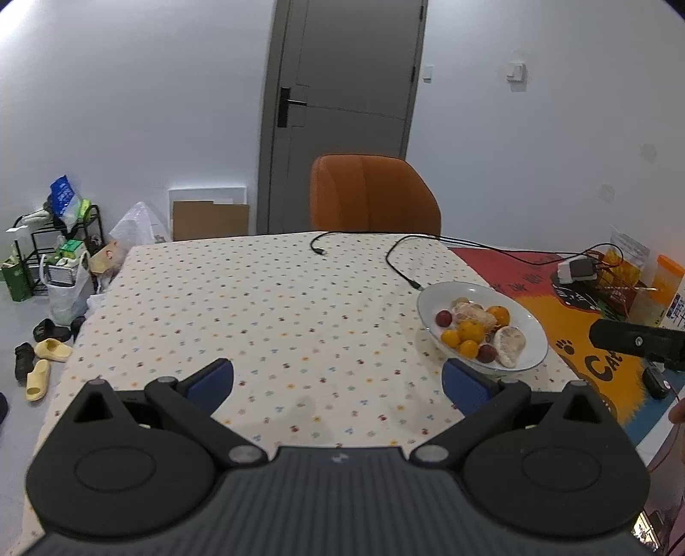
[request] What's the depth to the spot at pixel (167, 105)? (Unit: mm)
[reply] The z-distance from the camera to the spot at pixel (167, 105) is 1331 mm.
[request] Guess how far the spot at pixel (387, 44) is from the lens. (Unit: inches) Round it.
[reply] Measured from the camera, the spot at pixel (387, 44) is 58 in away.
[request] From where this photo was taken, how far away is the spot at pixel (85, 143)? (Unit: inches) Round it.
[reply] From where the picture was taken, the spot at pixel (85, 143) is about 49 in away.
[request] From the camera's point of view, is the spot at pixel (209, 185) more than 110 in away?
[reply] no
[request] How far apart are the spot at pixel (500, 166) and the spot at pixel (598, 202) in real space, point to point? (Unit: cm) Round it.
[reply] The 3D distance between the spot at pixel (500, 166) and the spot at pixel (598, 202) comes to 50 cm.
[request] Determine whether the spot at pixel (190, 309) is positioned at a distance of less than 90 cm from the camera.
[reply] yes
